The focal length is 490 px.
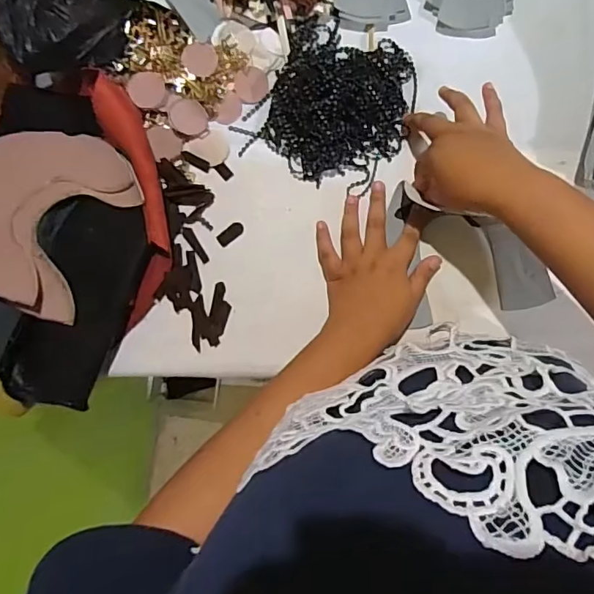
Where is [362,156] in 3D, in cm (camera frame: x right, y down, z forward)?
(6.6, -14.1, 46.8)

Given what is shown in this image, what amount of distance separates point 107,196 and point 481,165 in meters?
0.346

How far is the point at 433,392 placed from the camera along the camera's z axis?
245 mm

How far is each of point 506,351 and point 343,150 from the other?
0.850ft

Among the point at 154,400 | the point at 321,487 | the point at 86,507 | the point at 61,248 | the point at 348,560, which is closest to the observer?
the point at 348,560

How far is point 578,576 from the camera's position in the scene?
151 millimetres

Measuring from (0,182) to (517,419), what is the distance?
494mm

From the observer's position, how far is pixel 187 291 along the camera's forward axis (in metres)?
0.491

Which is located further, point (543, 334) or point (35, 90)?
point (35, 90)

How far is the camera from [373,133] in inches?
18.22

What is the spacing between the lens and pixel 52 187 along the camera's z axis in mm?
491

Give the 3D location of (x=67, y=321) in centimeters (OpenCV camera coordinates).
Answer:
(-20.1, 1.7, 47.4)

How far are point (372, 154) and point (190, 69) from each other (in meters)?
0.197

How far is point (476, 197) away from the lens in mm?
355

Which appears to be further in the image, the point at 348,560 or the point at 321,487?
the point at 321,487

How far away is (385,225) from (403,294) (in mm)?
71

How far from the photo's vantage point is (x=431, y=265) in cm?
44.6

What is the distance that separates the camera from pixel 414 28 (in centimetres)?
46.1

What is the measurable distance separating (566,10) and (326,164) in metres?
0.297

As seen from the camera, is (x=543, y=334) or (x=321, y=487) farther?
(x=543, y=334)

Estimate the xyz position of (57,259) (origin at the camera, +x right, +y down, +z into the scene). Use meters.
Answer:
(-0.214, -0.038, 0.476)

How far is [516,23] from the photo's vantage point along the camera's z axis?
446 mm

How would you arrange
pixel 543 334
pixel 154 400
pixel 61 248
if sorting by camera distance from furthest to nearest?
pixel 154 400 → pixel 61 248 → pixel 543 334
